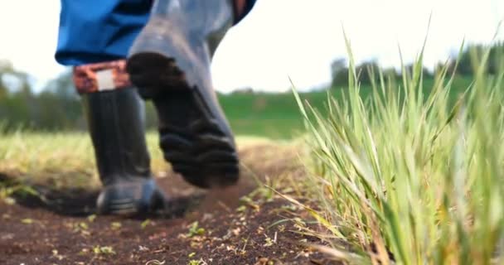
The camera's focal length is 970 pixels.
<question>Give an estimate of the overall length of the boot sole @ x=186, y=123. Answer in meters. Tell me briefly.</question>
<answer>close to 0.28 m</answer>
<question>Compare the depth of the boot sole @ x=186, y=123 and the black rubber boot @ x=121, y=152. Which is farther? Answer in a sentence.</question>
<answer>My answer is the black rubber boot.</answer>
<question>How wide is the black rubber boot @ x=121, y=152 from the gripper's point of view? Answer in meters. Tell me briefly.</question>
<answer>Close to 0.11 m.</answer>
<question>Would you mind estimating how wide the boot sole @ x=186, y=123 is? Answer in meters. Tell me briefly.</question>
<answer>Probably around 0.11 m.</answer>
<question>Estimate, in the real 3D scene, the distance from the boot sole @ x=186, y=123 to the black rubber boot @ x=121, y=152. Answer in meters. Tell me briefly.</question>
<answer>Straight line: 0.42 m.</answer>
